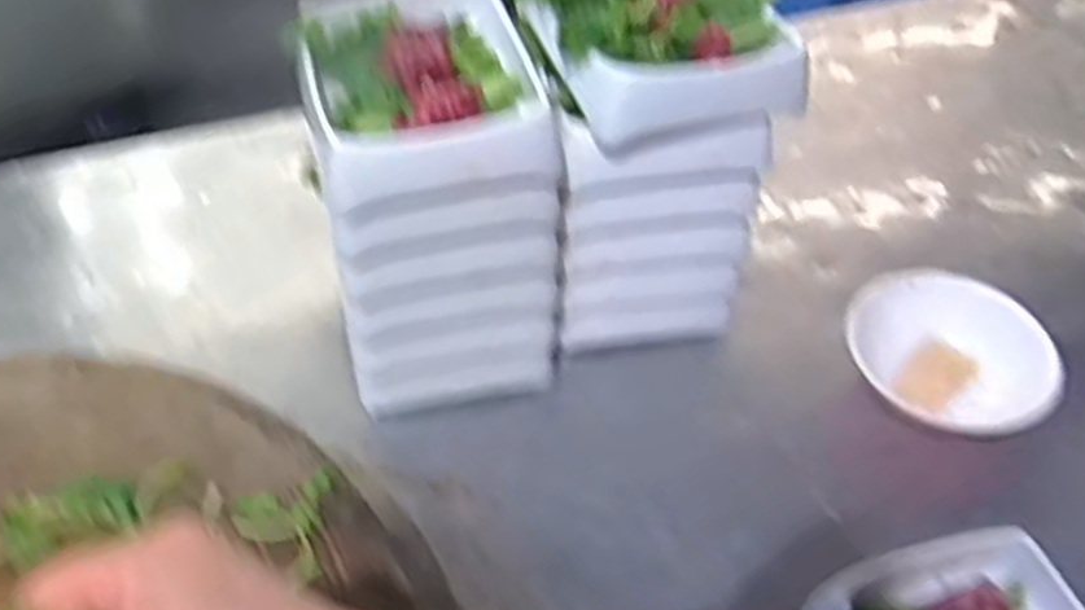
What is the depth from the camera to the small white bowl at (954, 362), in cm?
67.6
